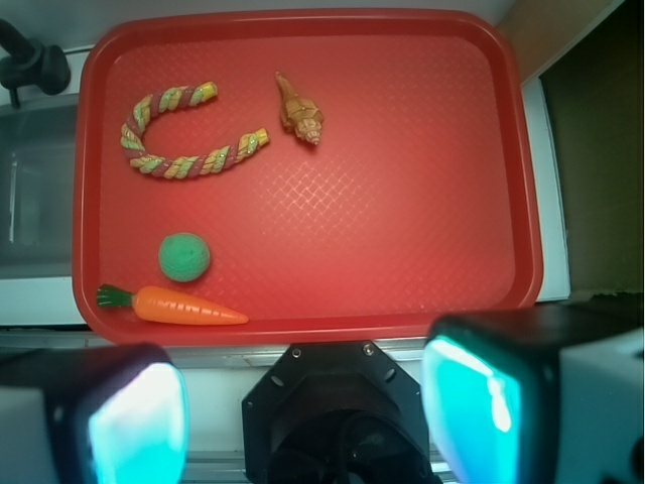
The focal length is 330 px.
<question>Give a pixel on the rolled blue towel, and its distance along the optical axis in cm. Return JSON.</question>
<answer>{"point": null, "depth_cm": null}</answer>
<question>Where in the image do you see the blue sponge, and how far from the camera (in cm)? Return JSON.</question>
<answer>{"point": null, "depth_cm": null}</answer>
<question>In this picture, how far from the camera is the spot at pixel [179, 300] in cm? Return JSON.</question>
<answer>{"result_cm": 26.0}</answer>
<question>how far the carrot seen at [182, 306] from the spot at pixel [539, 286]
Give it in cm. Return JSON.</question>
<answer>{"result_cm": 30.1}</answer>
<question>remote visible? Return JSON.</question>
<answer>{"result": false}</answer>
